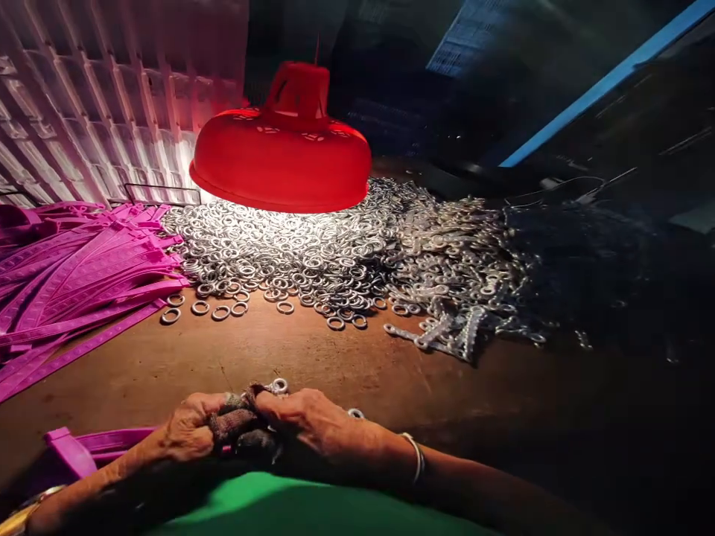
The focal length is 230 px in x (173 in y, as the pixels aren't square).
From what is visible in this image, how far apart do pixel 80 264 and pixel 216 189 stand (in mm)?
247

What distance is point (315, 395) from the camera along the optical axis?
246 millimetres

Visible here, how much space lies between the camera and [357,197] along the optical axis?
13.85 inches

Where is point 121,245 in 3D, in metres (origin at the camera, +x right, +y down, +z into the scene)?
(-0.384, -0.052, 0.280)

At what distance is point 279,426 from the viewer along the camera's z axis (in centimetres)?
19.9

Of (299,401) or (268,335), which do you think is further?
(268,335)

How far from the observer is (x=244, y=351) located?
31.5 centimetres

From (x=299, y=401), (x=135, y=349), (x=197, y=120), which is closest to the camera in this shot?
(x=299, y=401)

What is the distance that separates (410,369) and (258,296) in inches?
11.46

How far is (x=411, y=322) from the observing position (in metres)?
0.50

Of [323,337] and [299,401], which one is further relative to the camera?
[323,337]

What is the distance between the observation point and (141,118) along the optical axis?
0.27 meters

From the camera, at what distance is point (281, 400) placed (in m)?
0.21

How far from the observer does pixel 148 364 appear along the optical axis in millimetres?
245

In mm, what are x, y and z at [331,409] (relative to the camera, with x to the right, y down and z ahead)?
(-27, 183, 232)

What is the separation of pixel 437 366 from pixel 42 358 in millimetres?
587

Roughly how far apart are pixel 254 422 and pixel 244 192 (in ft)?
1.05

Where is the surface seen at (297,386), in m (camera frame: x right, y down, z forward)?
(-0.085, 0.223, 0.320)

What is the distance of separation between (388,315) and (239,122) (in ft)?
1.52

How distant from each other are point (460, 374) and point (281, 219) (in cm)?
48.7

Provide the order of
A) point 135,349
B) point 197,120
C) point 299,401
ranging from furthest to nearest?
point 197,120
point 135,349
point 299,401

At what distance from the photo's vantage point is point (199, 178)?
0.25 m
